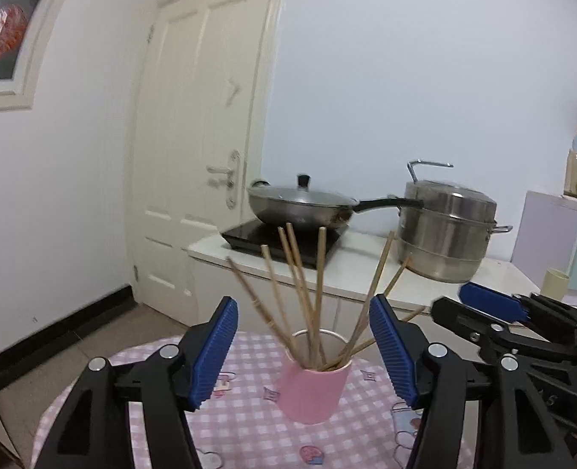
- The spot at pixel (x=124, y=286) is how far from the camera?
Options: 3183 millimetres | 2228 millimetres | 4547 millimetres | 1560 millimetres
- 1560 millimetres
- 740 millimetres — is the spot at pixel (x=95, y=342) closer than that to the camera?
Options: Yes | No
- No
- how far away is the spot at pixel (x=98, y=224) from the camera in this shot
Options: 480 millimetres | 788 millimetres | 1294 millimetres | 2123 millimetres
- 1294 millimetres
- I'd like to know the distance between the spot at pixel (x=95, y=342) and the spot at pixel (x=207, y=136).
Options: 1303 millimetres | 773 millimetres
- 1303 millimetres
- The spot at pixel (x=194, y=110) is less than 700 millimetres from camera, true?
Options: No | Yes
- No
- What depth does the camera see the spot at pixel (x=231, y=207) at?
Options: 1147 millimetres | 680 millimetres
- 1147 millimetres
